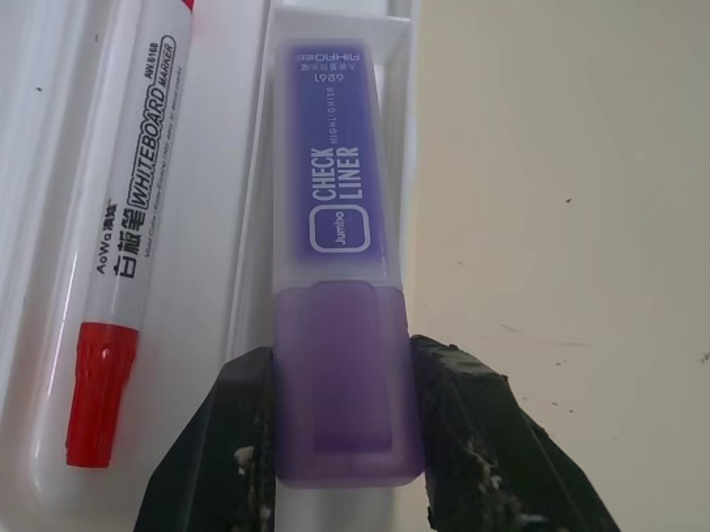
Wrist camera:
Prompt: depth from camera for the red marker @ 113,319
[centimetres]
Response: 11.8 centimetres

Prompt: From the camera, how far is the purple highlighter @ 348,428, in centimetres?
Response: 8.5 centimetres

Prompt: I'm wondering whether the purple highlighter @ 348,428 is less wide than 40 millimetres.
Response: yes

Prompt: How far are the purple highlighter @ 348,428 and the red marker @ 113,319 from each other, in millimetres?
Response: 63 millimetres

